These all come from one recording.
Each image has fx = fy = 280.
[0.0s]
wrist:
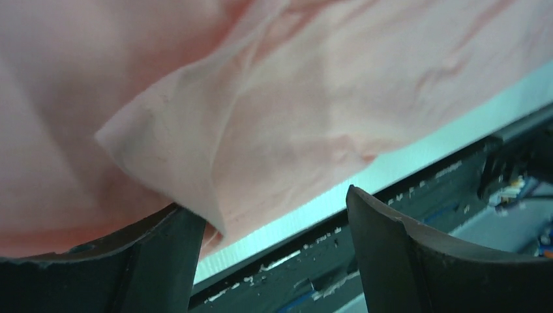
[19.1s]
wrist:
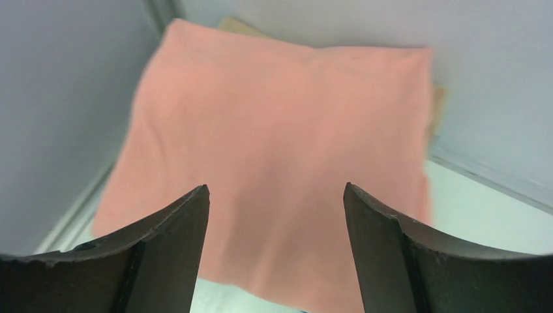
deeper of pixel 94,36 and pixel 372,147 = pixel 94,36
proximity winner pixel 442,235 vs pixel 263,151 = pixel 442,235
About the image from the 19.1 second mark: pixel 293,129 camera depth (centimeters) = 25.5
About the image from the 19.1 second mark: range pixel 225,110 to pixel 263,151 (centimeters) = 5.7
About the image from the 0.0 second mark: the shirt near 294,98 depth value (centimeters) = 16.6
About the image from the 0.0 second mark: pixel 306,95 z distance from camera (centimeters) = 17.0
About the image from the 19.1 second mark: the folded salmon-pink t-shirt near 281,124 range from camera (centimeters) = 25.9
